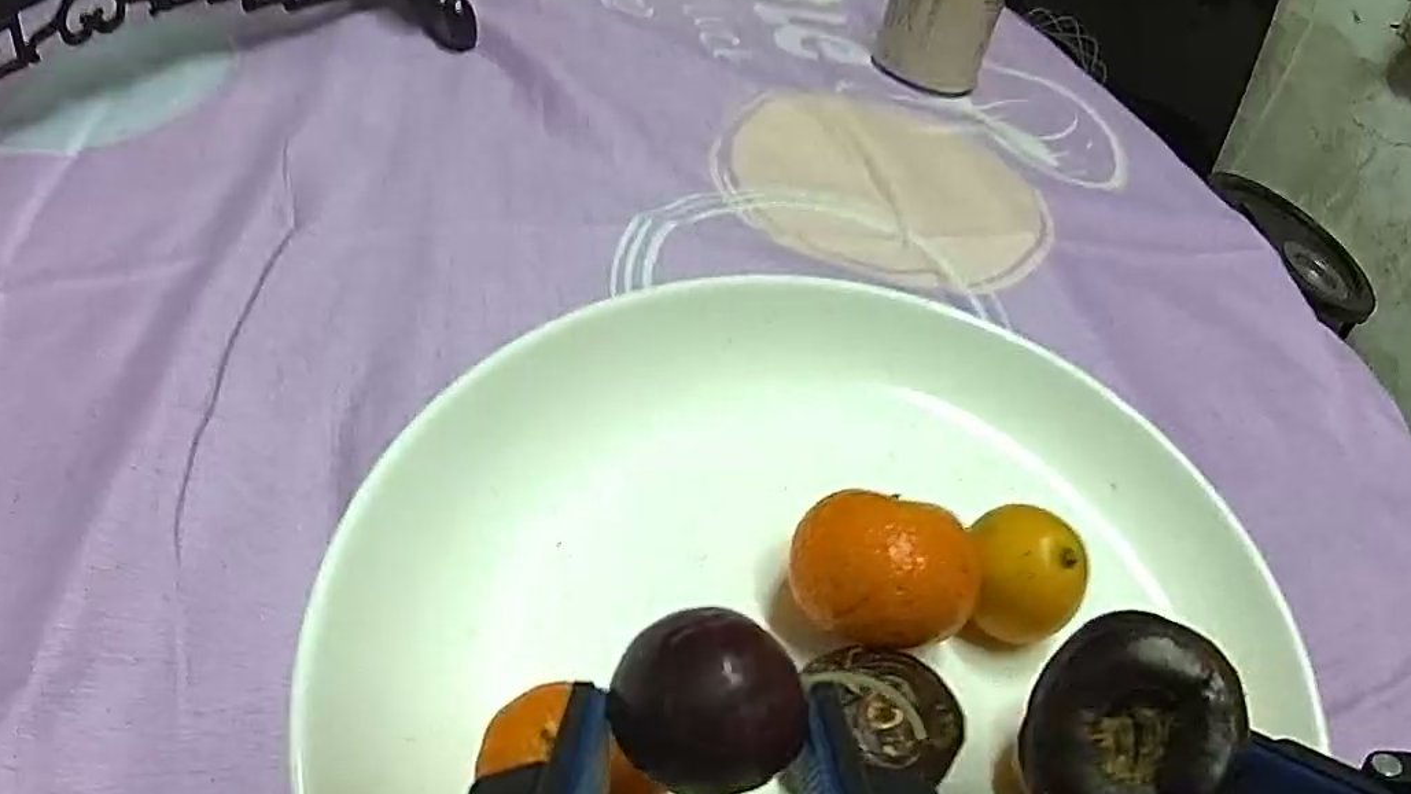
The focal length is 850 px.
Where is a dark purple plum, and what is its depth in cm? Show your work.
Location: (702, 699)
Endpoints: (645, 629), (767, 779)
Span in the image = √((767 − 645)² + (779 − 629)²) = 193 px
True span ≈ 2.6 cm
Distance = focal length × true span / span in the image = 850 × 2.6 / 193 = 11.5 cm
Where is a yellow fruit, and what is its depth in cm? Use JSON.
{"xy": [1030, 551], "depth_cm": 19.2}
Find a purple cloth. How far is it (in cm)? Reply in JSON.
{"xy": [168, 352], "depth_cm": 22.9}
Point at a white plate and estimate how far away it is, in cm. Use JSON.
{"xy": [618, 470], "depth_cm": 22.1}
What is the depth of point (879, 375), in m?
0.249
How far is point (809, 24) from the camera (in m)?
0.472
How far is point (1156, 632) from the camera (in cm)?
12.8
